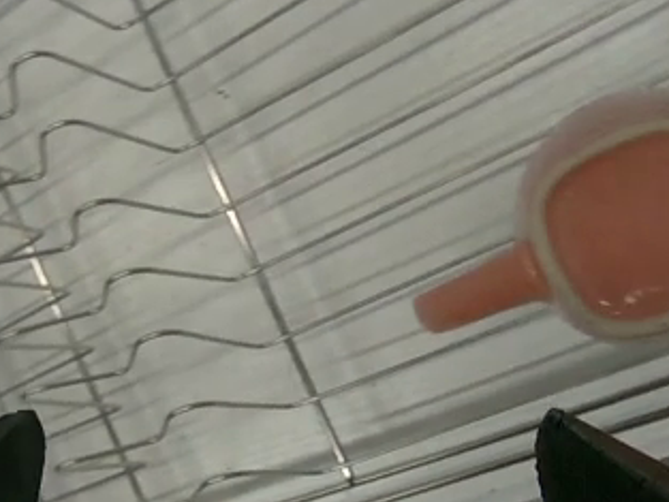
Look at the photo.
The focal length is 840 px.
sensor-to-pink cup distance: 20.3cm
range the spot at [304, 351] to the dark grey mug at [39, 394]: Dark grey mug not found
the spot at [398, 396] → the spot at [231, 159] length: 13.0cm
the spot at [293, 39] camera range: 36.8cm
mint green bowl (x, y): Not in view
